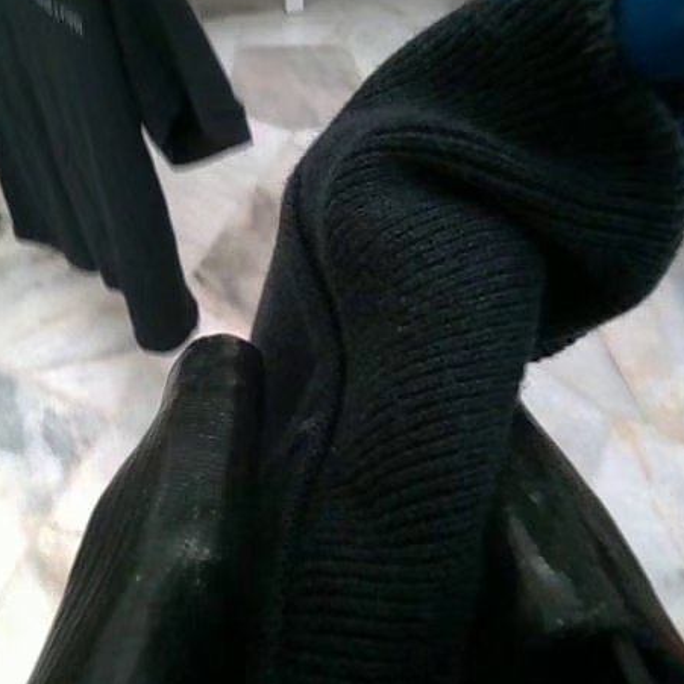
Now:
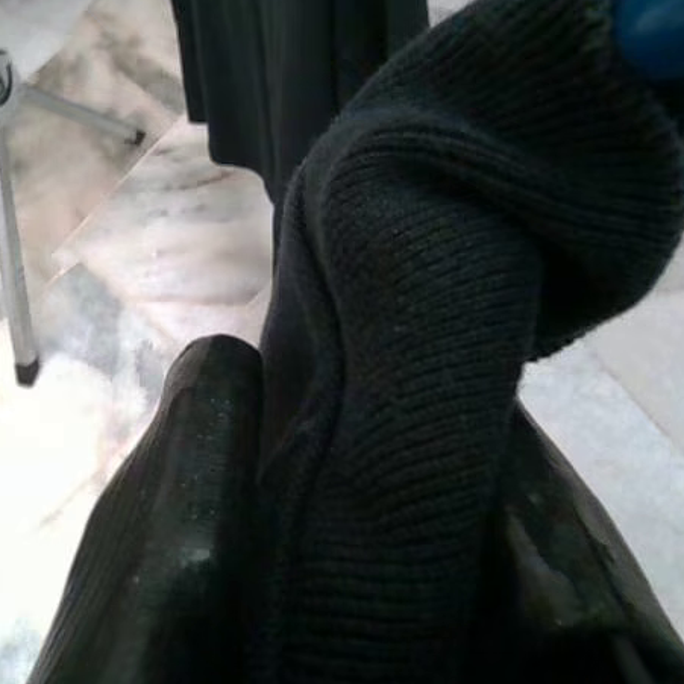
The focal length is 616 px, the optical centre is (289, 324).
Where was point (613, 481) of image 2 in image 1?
hidden
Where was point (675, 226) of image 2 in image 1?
on the gripper
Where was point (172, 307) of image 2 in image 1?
[66, 370]
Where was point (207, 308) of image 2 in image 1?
[99, 364]
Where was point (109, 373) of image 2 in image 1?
[19, 450]
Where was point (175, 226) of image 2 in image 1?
[52, 294]
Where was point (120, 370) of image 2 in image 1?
[29, 444]
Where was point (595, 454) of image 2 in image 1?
hidden
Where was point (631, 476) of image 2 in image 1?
hidden
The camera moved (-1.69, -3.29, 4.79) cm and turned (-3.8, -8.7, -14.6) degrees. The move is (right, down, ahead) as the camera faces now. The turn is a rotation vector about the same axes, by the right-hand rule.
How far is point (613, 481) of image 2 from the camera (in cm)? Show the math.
Match in image 1: hidden, so can't triangulate
Estimated depth ≈ 72.7 cm
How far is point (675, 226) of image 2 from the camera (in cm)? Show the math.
Match in image 1: it moves with the camera, so can't triangulate
Estimated depth ≈ 5.9 cm
